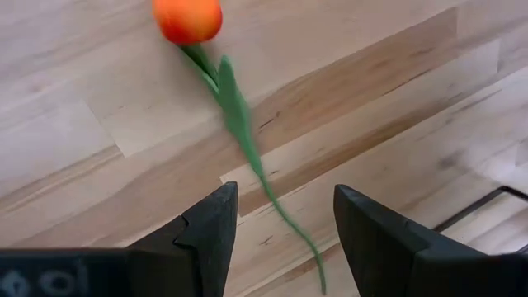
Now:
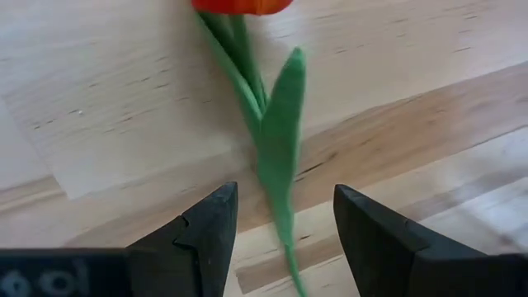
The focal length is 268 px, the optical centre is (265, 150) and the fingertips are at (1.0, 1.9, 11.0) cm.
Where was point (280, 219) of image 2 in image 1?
[253, 161]
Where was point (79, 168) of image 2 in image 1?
[128, 138]
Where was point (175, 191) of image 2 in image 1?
[182, 148]
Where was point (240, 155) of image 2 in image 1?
[217, 120]
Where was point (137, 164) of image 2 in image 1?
[158, 133]
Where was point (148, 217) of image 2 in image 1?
[170, 165]
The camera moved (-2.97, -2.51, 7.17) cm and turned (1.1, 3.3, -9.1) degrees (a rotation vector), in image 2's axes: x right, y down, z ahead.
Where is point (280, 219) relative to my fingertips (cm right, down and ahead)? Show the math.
In image 1: (253, 161)
Lens distortion: small
Corrected for the turn = (253, 161) rotated by (-1.1, -3.3, 9.1) degrees = (236, 163)
Parallax in y = 163 - 219 = -56 px
Pixels from centre = 163 - 150 = 13 px
Depth = (focal length × move down - pixels from centre × move ahead) / parallax = (268 × (-2.51) - 13 × 7.17) / (-56) = (-672.68 - 93.21) / (-56) = -765.89 / (-56) = 13.7 cm
Right of the camera = (x - centre x) × depth / focal length = (280 - 265) × 13.7 / 268 = 0.8 cm
Down from the camera = (y - centre y) × depth / focal length = (219 - 150) × 13.7 / 268 = 3.5 cm
Offset = (right, down, depth) - fingertips = (0.8, 3.5, 13.7) - (1.0, 1.9, 11.0) = (-0.2, 1.6, 2.7) cm
Between the fingers? no
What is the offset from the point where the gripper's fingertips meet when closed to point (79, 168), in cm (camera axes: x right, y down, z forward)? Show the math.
In image 1: (128, 138)
Lens distortion: small
Corrected for the turn = (128, 138) rotated by (-1.1, -3.3, 9.1) degrees = (112, 119)
Parallax in y = 119 - 168 = -49 px
Pixels from centre = 119 - 150 = -31 px
Depth = (focal length × move down - pixels from centre × move ahead) / parallax = (268 × (-2.51) - (-31) × 7.17) / (-49) = (-672.68 - (-222.27)) / (-49) = -450.41 / (-49) = 9.2 cm
Right of the camera = (x - centre x) × depth / focal length = (79 - 265) × 9.2 / 268 = -6.4 cm
Down from the camera = (y - centre y) × depth / focal length = (168 - 150) × 9.2 / 268 = 0.6 cm
Offset = (right, down, depth) - fingertips = (-6.4, 0.6, 9.2) - (1.0, 1.9, 11.0) = (-7.4, -1.3, -1.8) cm
Between the fingers? no
